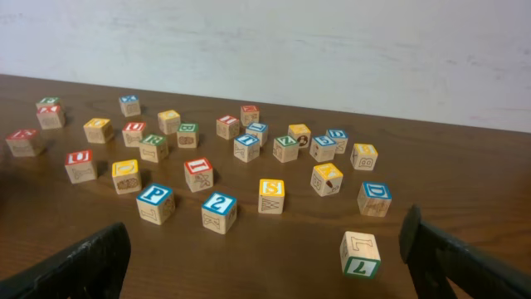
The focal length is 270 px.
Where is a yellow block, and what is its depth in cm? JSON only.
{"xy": [124, 167], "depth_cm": 34.0}
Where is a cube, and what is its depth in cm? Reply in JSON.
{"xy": [218, 208], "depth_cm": 29.0}
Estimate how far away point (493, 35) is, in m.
0.497
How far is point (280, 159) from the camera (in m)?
0.425
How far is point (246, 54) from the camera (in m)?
0.571
